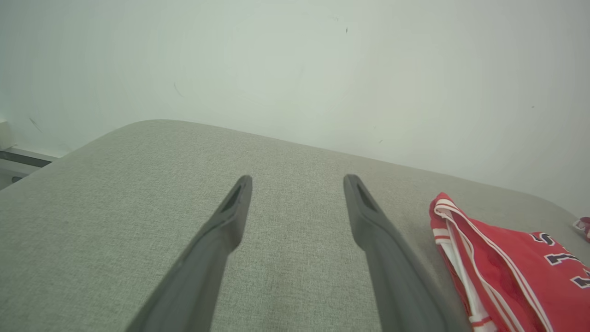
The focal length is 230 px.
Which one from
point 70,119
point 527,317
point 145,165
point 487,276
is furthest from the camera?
point 70,119

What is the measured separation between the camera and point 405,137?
638 mm

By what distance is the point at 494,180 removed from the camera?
692 millimetres

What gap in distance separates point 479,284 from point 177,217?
0.306m

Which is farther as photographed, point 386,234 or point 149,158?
point 149,158

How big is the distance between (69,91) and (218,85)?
42.6cm

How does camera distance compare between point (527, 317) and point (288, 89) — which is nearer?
point (527, 317)

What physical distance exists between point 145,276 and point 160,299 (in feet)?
0.535

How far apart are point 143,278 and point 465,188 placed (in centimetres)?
55.7

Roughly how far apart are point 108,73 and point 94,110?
0.410 feet

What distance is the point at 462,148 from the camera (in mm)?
649

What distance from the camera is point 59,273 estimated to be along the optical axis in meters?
0.169

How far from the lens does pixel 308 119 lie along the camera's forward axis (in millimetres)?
620

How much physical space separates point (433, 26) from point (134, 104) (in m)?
0.792

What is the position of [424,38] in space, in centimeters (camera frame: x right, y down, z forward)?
(31.1, -33.2, 52.0)

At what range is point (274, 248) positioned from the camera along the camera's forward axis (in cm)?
22.4

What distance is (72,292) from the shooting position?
0.160 m

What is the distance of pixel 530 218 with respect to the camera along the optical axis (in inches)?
15.39

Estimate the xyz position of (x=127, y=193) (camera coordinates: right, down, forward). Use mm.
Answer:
(-192, 20, 251)

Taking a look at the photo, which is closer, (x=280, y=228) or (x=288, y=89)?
(x=280, y=228)

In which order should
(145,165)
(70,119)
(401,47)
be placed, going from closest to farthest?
(145,165)
(401,47)
(70,119)

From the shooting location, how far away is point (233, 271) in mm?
198

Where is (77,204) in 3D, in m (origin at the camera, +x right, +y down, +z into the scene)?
(-0.232, 0.030, 0.227)
